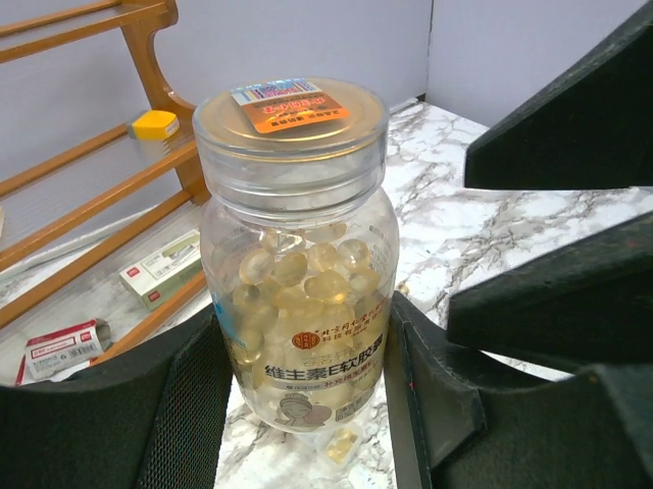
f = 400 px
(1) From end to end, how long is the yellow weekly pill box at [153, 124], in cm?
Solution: Roughly 6.1 cm.
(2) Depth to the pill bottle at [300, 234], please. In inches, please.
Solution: Depth: 3.1 in.
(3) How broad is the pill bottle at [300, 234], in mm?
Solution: The pill bottle at [300, 234]: about 47 mm.
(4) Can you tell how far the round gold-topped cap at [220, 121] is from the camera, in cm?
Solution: I'd say 7.3 cm.
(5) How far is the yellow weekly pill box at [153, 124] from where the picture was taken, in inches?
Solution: 19.0 in from the camera.
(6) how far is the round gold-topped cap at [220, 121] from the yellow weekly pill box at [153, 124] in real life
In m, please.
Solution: Roughly 0.470 m in a straight line.
